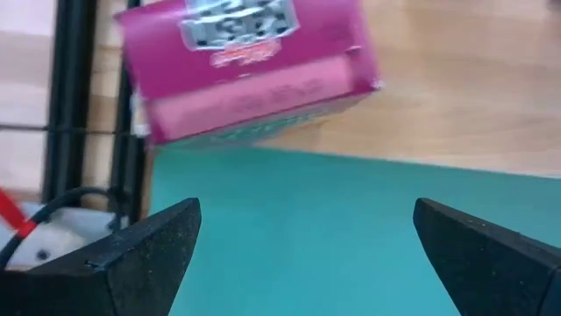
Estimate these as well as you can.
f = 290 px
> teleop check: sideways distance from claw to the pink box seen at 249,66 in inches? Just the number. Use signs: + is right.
-0.8
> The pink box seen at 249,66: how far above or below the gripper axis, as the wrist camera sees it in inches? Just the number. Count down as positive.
-2.1
